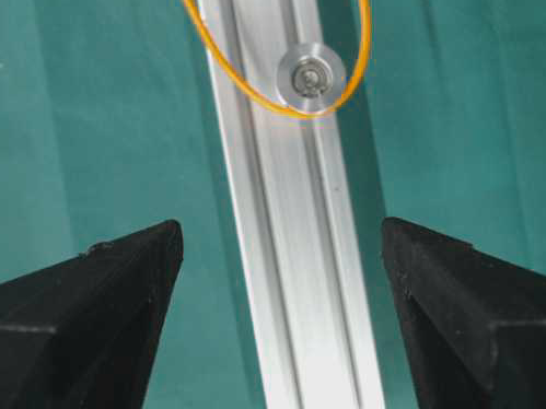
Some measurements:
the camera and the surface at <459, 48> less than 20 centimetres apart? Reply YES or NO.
NO
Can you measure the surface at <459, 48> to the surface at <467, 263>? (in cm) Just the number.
29.9
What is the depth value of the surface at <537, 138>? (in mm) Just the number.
389
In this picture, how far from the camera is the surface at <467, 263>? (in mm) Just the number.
111
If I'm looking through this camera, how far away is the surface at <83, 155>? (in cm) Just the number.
37.7
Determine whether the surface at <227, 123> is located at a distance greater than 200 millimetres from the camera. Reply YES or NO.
YES
